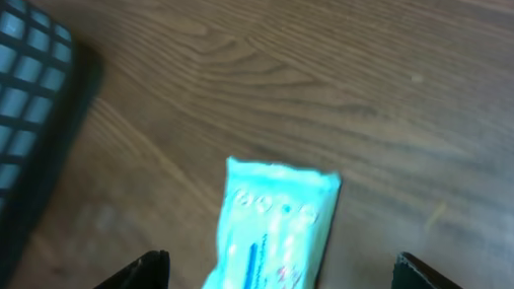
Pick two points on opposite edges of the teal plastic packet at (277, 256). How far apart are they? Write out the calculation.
True size ≈ 7.1 cm
Endpoints: (217, 242), (319, 267)
Size in pixels = √((319 - 217)² + (267 - 242)²) = 105 px
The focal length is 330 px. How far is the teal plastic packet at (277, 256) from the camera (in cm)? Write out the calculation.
Distance from the camera = focal length × true size / size in pixels = 330 × 7.1 / 105 = 22.3 cm
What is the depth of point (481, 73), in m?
0.206
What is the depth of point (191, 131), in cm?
30.0
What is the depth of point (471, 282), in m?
0.184
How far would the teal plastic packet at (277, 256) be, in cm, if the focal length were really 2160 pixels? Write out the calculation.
Distance from the camera = focal length × true size / size in pixels = 2160 × 7.1 / 105 = 146.1 cm
